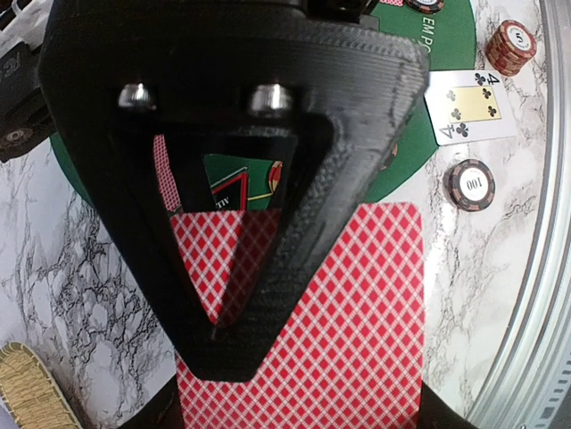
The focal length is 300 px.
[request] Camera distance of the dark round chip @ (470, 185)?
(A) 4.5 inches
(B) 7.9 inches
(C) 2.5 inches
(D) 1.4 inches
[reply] B
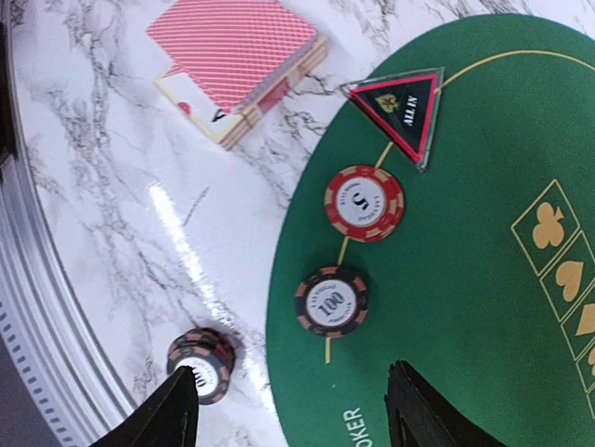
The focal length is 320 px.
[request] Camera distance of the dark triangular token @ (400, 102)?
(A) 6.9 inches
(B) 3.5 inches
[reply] A
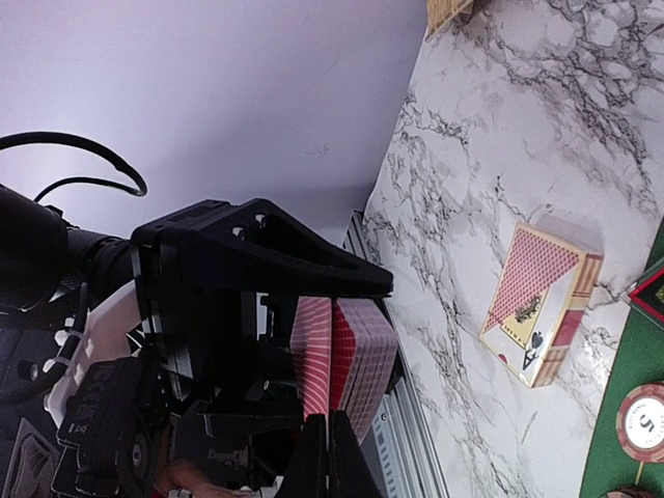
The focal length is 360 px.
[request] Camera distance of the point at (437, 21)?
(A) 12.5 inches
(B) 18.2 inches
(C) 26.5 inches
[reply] A
